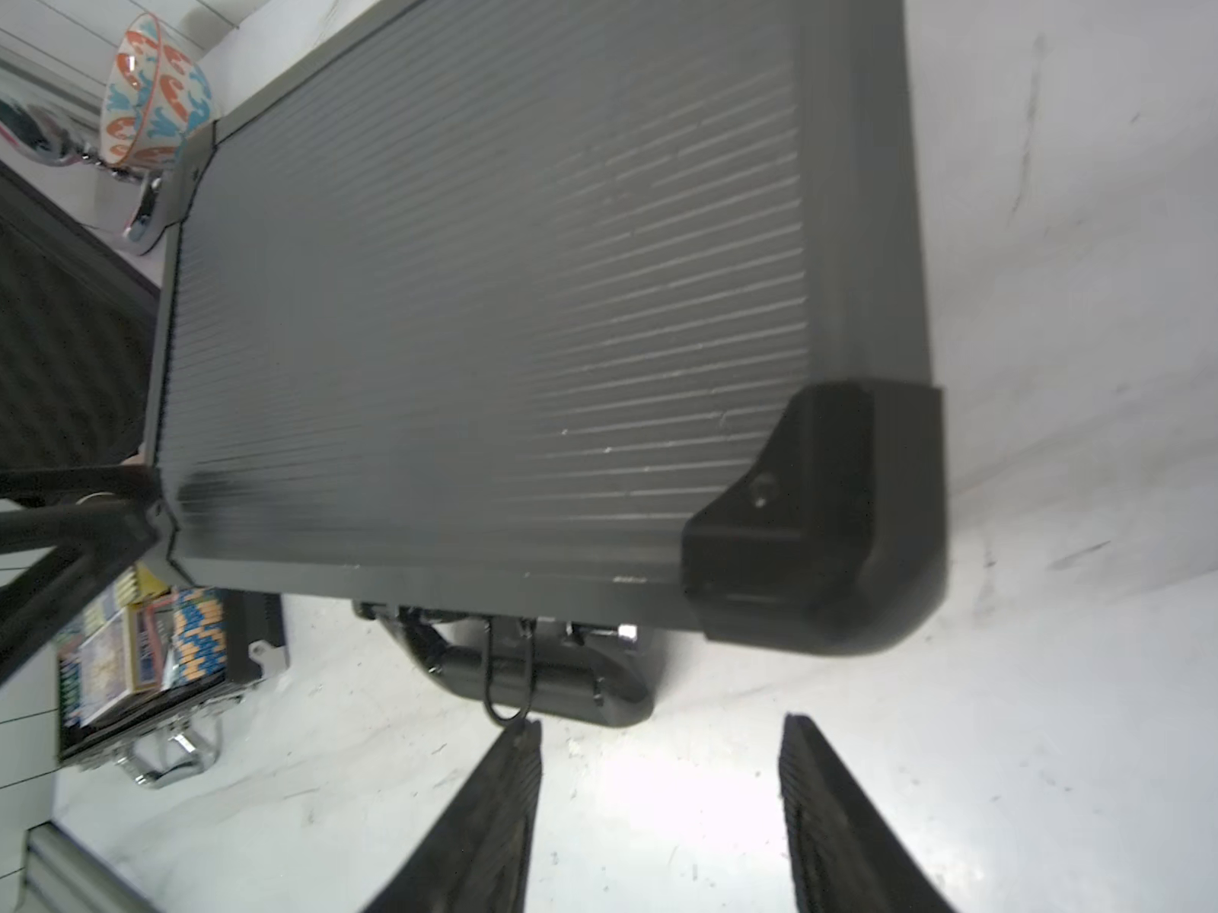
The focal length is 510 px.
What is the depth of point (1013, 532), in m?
0.168
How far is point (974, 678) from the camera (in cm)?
16.9
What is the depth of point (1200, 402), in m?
0.152
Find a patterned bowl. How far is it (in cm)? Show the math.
Pixel: (157, 93)
Endpoints: (99, 151), (188, 53)
Apparent size = √((188 − 99)² + (151 − 53)²) = 132 px
Actual size ≈ 12.3 cm
Distance from the camera = focal length × actual size / apparent size = 510 × 12.3 / 132 = 47.5 cm
